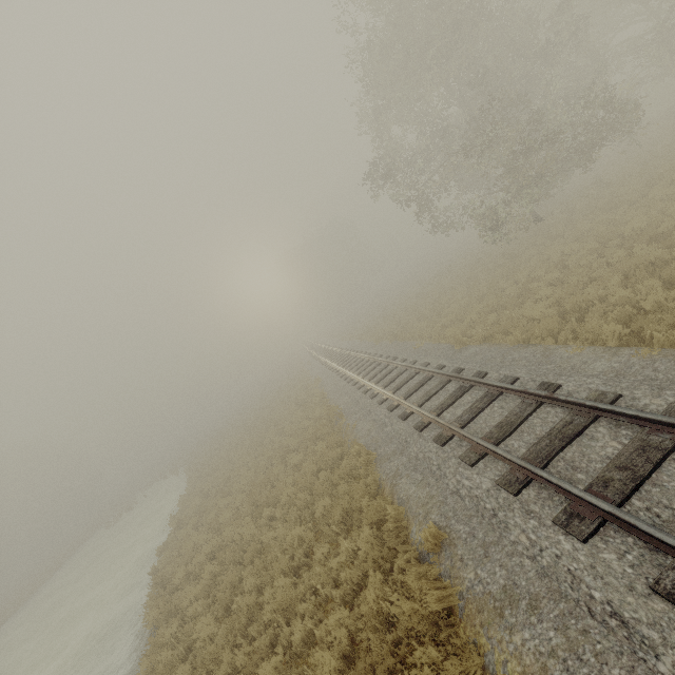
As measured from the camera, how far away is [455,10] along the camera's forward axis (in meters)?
16.9

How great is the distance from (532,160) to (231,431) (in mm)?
32226

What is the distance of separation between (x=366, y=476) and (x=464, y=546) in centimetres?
445

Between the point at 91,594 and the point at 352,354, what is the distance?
865 inches

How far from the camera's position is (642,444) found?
15.1 feet

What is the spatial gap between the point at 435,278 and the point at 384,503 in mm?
26528

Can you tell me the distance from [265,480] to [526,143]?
65.6 ft

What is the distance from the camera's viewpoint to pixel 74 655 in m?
14.0

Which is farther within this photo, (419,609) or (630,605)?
(419,609)

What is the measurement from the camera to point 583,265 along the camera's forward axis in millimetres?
12383

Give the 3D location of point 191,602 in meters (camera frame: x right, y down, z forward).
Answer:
(-4.42, 8.02, 10.20)

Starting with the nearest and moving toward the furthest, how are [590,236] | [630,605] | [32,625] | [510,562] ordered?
[630,605], [510,562], [590,236], [32,625]

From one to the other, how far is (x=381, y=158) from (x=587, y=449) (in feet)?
72.0

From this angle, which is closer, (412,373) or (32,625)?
(412,373)

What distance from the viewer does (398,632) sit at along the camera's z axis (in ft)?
16.8

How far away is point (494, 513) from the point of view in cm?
538

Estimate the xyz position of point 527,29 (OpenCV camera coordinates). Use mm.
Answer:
(10691, -17324, 18953)

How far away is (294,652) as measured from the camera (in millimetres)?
6215

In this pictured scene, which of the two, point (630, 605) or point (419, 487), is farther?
point (419, 487)

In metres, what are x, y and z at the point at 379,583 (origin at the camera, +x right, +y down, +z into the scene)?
(0.72, 4.24, 5.81)

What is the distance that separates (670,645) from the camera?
2.98 meters

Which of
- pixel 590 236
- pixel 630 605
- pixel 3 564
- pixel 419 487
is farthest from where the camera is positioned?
pixel 3 564
